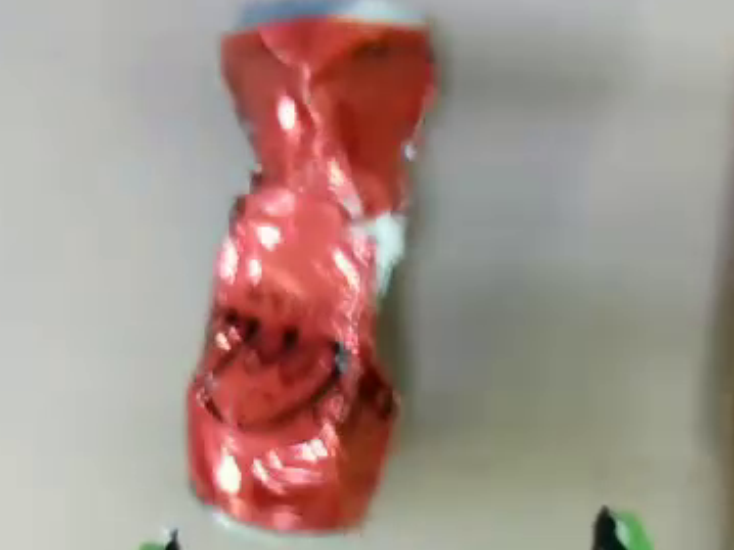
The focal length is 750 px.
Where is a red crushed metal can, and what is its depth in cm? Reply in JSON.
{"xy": [330, 76], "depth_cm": 16.0}
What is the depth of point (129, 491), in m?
0.243
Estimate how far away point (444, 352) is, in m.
0.217
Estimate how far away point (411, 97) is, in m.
0.173
